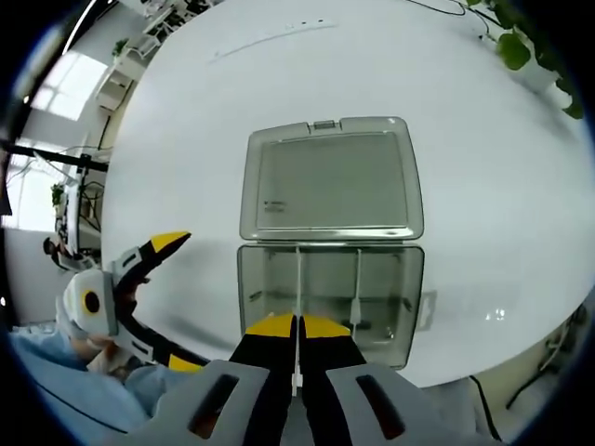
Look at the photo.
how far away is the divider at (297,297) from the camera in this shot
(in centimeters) 20.2cm.
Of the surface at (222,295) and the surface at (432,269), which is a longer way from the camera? The surface at (222,295).
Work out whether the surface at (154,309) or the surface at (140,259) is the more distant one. The surface at (154,309).
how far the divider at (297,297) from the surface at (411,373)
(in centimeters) 17.6cm.
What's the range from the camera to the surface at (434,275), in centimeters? 16.4cm.
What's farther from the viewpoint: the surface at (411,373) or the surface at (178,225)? The surface at (178,225).
